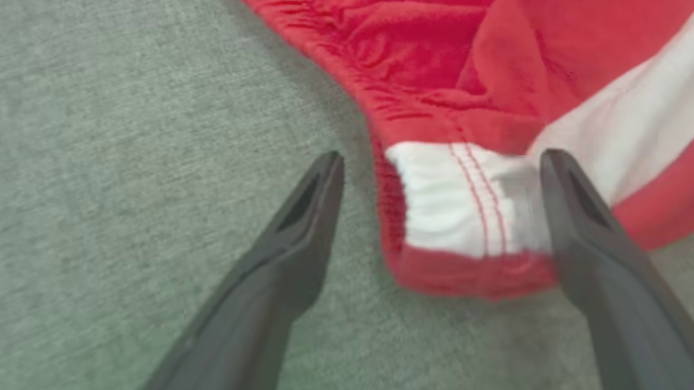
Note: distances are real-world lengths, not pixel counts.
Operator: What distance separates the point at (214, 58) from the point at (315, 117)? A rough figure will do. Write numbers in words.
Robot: three centimetres
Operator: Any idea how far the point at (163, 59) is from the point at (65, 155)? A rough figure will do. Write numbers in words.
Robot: three centimetres
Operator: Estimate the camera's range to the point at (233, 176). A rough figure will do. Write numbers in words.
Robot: twelve centimetres
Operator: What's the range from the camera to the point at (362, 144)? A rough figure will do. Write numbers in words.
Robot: thirteen centimetres
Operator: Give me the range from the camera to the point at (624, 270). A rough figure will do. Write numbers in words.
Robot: seven centimetres
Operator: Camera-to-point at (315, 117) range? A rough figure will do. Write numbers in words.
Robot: thirteen centimetres
